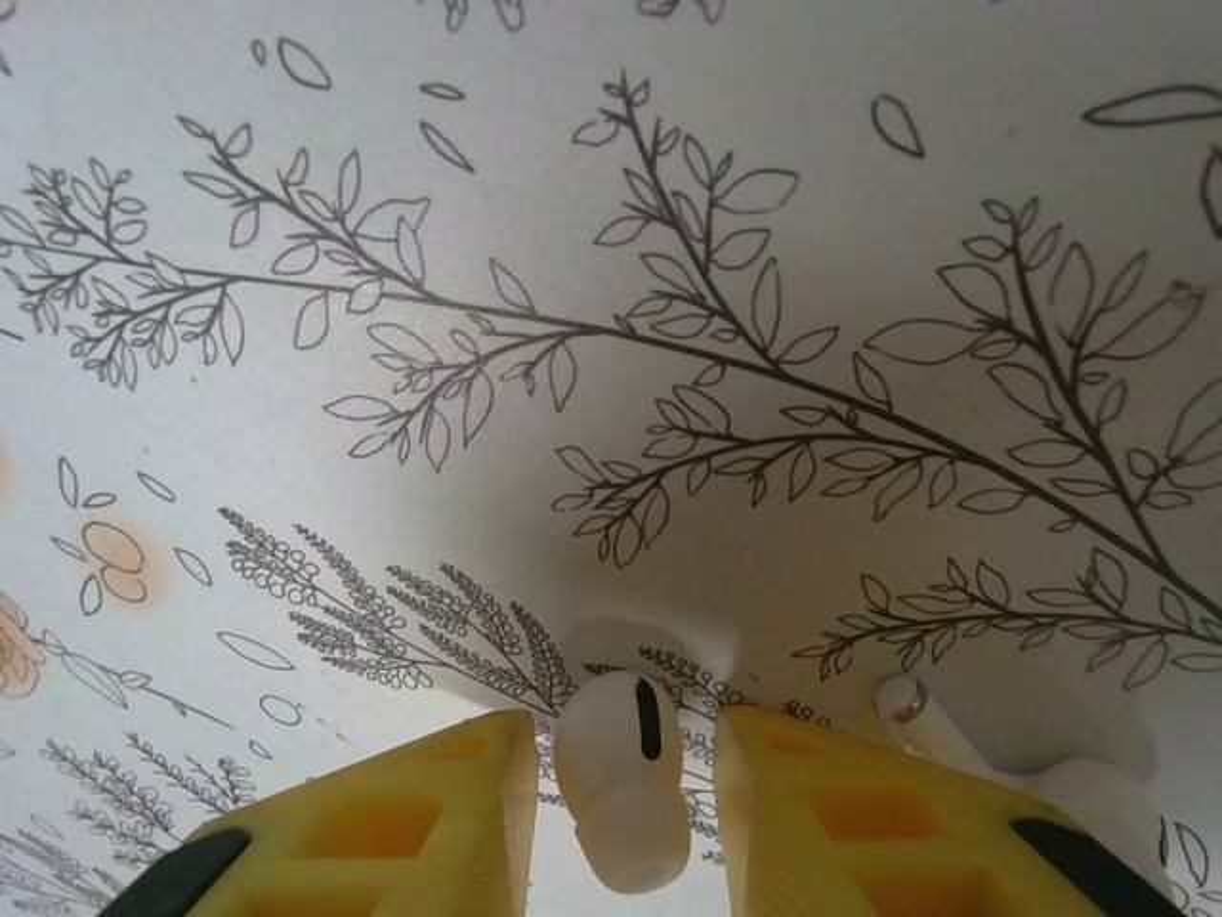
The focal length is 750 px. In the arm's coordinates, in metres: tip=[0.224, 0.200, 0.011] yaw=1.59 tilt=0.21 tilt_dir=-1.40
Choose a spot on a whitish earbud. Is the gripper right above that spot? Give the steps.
Whitish earbud: at (627, 788)
Spot straight below the gripper: (626, 742)
Gap right in the picture ≈ 0.002 m
Gap up in the picture ≈ 0.001 m
Picture right, in the arm's axes = (cos(yaw), sin(yaw)) = (cos(1.59), sin(1.59)) = (-0.019, 1.000)
Picture up, in the arm's axes = (-sin(yaw), cos(yaw)) = (-1.000, -0.019)
Move = gap right × picture right + gap up × picture up = 0.002 × (-0.019, 1.000) + 0.001 × (-1.000, -0.019) = (-0.001, 0.002) m
Target = tip + move = (0.224, 0.200) + (-0.001, 0.002) = (0.223, 0.202) m
Length of the move = √((-0.001)² + 0.002²) = 0.002 m
Lined up (within 0.02 m)? 0.002 < 0.02, so yes
